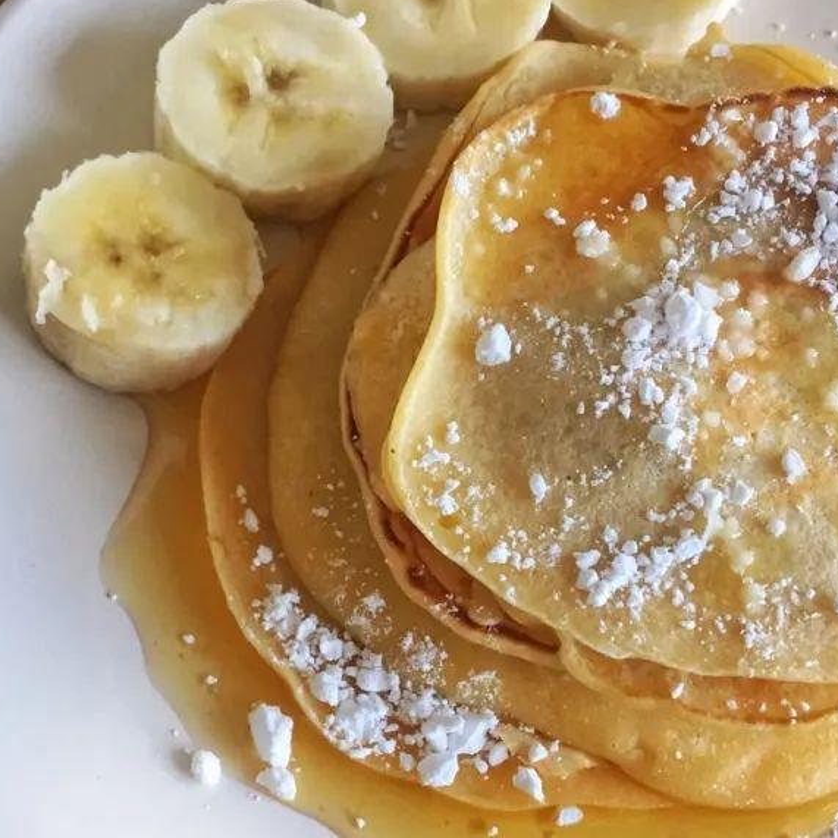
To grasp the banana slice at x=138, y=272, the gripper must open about 0.033m.
